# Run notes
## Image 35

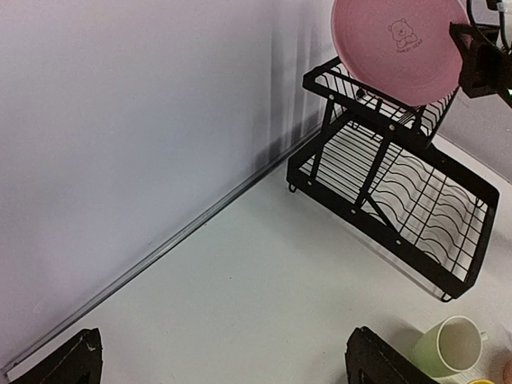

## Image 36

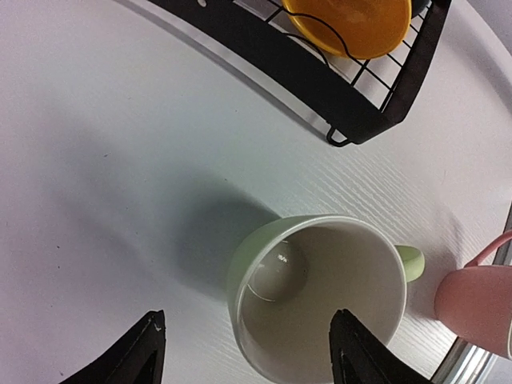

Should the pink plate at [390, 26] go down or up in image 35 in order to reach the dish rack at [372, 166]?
Down
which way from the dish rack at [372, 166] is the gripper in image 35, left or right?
Left
